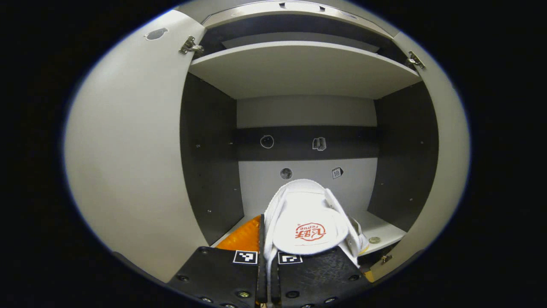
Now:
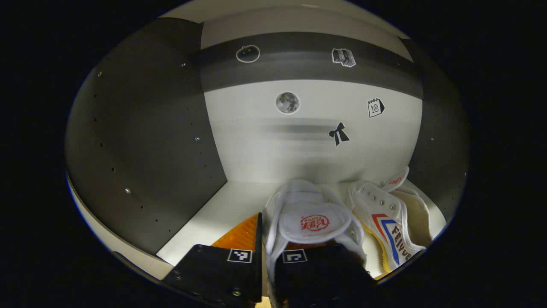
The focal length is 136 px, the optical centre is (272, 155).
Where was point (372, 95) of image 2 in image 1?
[336, 165]
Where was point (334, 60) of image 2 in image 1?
[313, 147]
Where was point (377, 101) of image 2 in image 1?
[338, 168]
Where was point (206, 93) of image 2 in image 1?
[239, 161]
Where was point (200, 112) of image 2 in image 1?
[235, 173]
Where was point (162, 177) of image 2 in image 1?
[219, 207]
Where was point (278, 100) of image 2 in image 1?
[281, 172]
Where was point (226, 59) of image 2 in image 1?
[254, 143]
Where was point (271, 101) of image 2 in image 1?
[277, 172]
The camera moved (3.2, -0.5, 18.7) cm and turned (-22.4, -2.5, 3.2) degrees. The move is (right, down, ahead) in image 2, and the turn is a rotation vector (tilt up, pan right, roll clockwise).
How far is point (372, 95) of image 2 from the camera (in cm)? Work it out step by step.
In image 1: (336, 165)
Lens distortion: too large to triangulate
Depth ≈ 16.4 cm
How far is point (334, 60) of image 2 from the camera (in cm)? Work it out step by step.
In image 1: (313, 147)
Lens distortion: too large to triangulate
Depth ≈ 14.6 cm
